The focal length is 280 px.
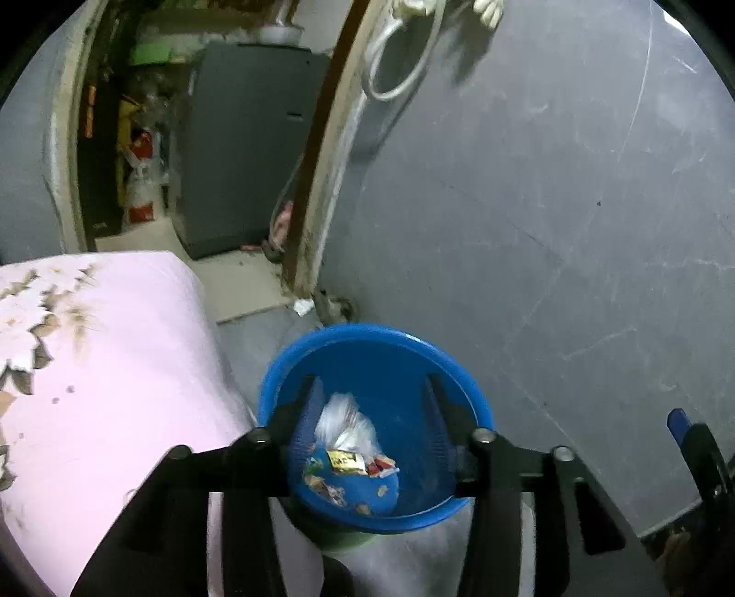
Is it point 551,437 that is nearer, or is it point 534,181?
point 534,181

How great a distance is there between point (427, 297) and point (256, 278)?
0.657 metres

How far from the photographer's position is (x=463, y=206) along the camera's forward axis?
1.956 ft

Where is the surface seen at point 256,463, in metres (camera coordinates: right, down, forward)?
(-0.032, 0.043, 0.067)

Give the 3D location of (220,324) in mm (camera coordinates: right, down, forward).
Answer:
(-480, 49, 822)

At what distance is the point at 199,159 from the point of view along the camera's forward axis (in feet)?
2.392

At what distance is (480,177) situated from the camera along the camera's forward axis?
0.540m

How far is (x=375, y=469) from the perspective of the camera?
465mm

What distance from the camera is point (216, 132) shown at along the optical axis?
2.309 feet

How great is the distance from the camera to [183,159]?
2.415 ft

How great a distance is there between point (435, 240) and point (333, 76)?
55.3 cm

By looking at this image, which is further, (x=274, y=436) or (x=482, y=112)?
(x=482, y=112)

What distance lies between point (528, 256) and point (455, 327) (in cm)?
26.7

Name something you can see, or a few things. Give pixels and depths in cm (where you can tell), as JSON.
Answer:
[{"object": "blue bucket", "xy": [368, 332], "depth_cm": 38.4}, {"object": "pink floral cloth", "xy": [115, 368]}, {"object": "crumpled white paper", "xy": [346, 423], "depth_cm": 48.2}]

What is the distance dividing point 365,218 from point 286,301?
406 millimetres

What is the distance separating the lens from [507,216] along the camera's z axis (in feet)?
1.717

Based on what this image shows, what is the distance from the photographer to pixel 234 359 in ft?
2.466

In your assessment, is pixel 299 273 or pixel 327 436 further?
pixel 299 273
